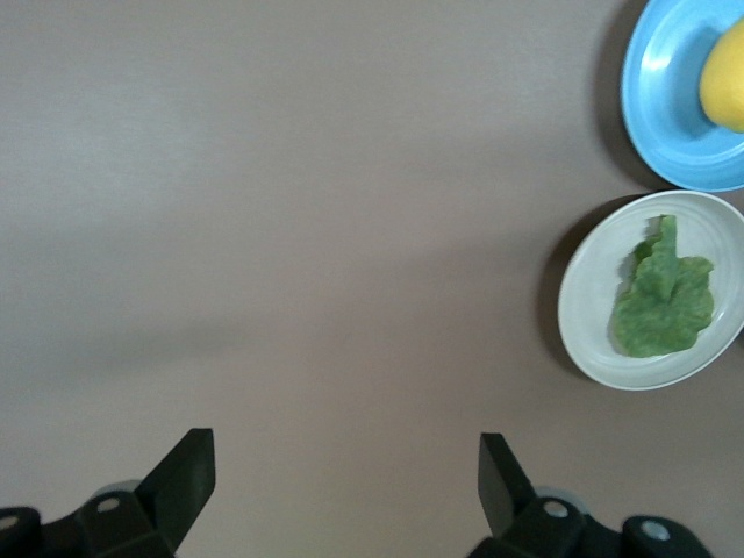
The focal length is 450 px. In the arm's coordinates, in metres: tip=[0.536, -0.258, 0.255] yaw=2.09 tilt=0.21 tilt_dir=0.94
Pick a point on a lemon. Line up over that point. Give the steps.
Lemon: pixel (722, 80)
Going straight down, the gripper lands at: (340, 275)
Error right in the image ≈ 0.310 m
Error up in the image ≈ 0.159 m
Image right, in the arm's axes = (cos(yaw), sin(yaw)) = (cos(2.09), sin(2.09)) = (-0.496, 0.868)
Image up, in the arm's axes = (-sin(yaw), cos(yaw)) = (-0.868, -0.496)
Move = error right * image right + error up * image up = 0.310 * (-0.496, 0.868) + 0.159 * (-0.868, -0.496) = (-0.292, 0.190) m
New position = tip + move = (0.536, -0.258) + (-0.292, 0.190) = (0.244, -0.068) m
Length of the move = sqrt((-0.292)^2 + 0.190^2) = 0.348 m
Already lined up (within 0.02 m)? 0.348 >= 0.02, so no
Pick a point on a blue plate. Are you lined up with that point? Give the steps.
Blue plate: pixel (691, 151)
Going straight down, the gripper lands at: (340, 275)
Error right in the image ≈ 0.319 m
Error up in the image ≈ 0.105 m
Image right, in the arm's axes = (cos(yaw), sin(yaw)) = (cos(2.09), sin(2.09)) = (-0.496, 0.868)
Image up, in the arm's axes = (-sin(yaw), cos(yaw)) = (-0.868, -0.496)
Move = error right * image right + error up * image up = 0.319 * (-0.496, 0.868) + 0.105 * (-0.868, -0.496) = (-0.249, 0.225) m
New position = tip + move = (0.536, -0.258) + (-0.249, 0.225) = (0.287, -0.033) m
Length of the move = sqrt((-0.249)^2 + 0.225^2) = 0.336 m
Lined up (within 0.02 m)? 0.336 >= 0.02, so no
